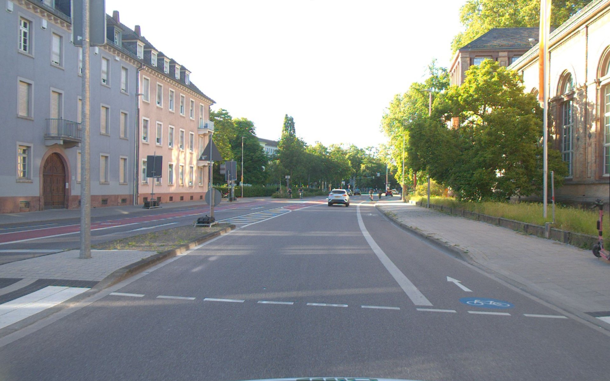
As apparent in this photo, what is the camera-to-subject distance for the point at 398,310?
6510mm

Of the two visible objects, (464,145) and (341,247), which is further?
(464,145)

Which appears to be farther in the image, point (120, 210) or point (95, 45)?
point (120, 210)

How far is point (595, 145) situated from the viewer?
25111 mm

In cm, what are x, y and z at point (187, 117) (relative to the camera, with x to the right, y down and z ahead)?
(-1286, -703, 5402)

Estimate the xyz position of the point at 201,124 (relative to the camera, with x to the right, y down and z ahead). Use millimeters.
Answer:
(-12462, -6820, 58833)

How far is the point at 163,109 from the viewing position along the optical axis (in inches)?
1883

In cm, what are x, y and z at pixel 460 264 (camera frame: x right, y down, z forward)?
(334, 163, 1139)

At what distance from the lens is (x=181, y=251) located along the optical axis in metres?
11.1

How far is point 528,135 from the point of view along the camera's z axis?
2443 cm

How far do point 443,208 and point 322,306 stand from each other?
92.6 ft

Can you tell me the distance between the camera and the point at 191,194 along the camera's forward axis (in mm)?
54947

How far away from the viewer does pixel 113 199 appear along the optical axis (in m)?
38.7

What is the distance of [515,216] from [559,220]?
398 centimetres

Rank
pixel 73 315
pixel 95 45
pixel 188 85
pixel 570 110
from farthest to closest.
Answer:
pixel 188 85
pixel 570 110
pixel 95 45
pixel 73 315

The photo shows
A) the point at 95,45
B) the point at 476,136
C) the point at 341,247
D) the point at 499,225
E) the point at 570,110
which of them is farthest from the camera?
the point at 476,136

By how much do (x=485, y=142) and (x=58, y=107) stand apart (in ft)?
83.3

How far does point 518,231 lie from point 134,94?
33496 mm

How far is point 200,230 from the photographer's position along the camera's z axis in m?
16.1

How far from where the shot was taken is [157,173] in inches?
1553

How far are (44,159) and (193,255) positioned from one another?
24093 mm

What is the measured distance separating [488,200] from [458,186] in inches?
109

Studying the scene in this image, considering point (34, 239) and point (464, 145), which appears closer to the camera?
point (34, 239)
